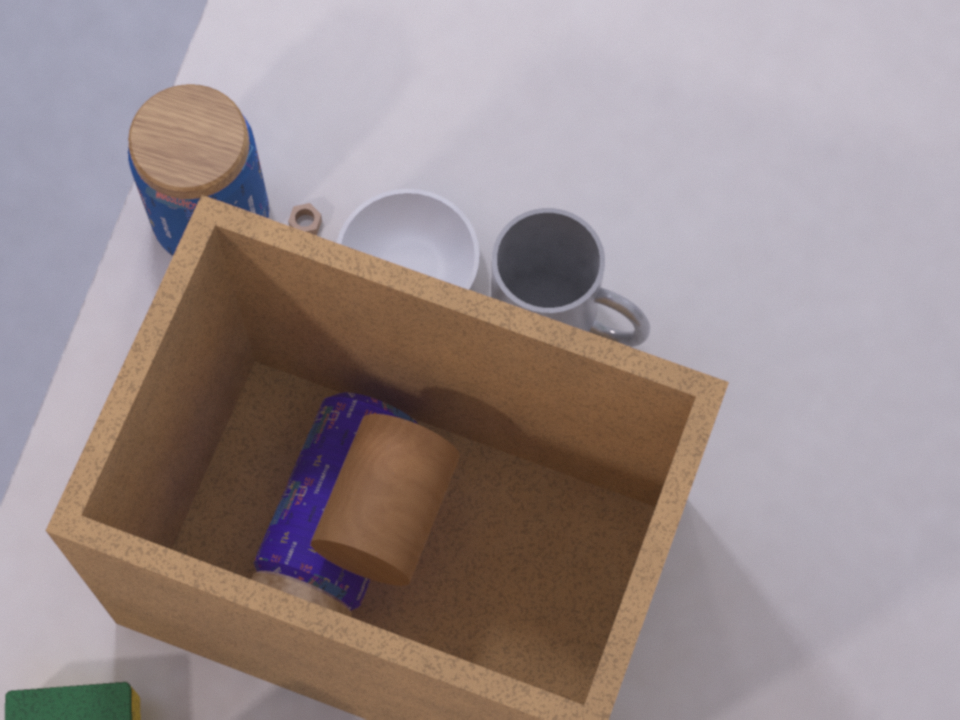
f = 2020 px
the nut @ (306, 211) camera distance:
1.32 metres
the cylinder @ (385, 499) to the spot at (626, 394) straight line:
0.15 metres
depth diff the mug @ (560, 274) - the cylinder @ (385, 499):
0.18 metres
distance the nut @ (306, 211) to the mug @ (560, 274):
0.17 metres
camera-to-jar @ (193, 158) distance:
1.21 metres
